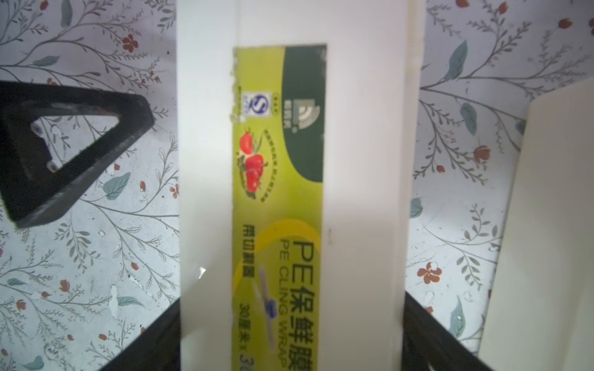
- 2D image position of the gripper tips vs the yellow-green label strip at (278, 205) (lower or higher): lower
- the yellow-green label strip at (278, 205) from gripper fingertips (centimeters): 5.4
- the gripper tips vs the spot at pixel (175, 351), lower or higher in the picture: higher
